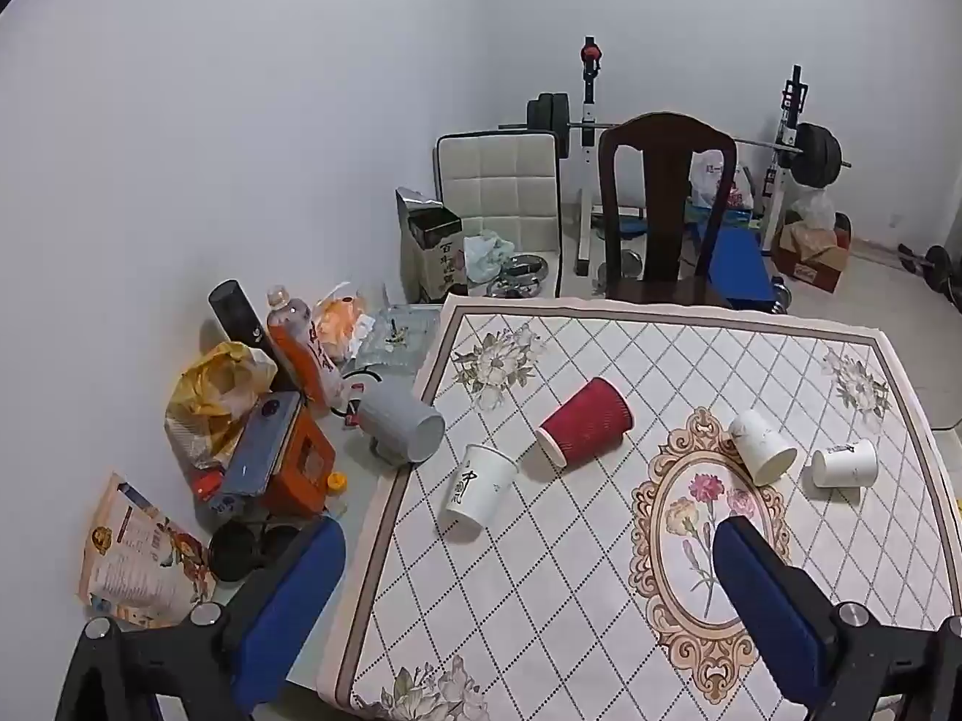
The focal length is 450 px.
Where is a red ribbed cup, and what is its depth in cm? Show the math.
Location: (585, 431)
Edge pixels: (549, 460), (622, 397)
Span in pixels = √((622 - 549)² + (460 - 397)²) = 96 px
Real span ≈ 12.4 cm
Distance = focal length · real span / span in pixels = 450 · 12.4 / 96 = 58.1 cm
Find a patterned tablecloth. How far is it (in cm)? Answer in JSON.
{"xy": [596, 586], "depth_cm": 48.8}
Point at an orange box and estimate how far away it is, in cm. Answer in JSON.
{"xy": [297, 459], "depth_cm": 52.6}
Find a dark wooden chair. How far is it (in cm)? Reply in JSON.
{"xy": [662, 207], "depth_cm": 124.8}
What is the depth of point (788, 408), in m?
0.634
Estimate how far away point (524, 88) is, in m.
1.898
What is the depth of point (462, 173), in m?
1.381
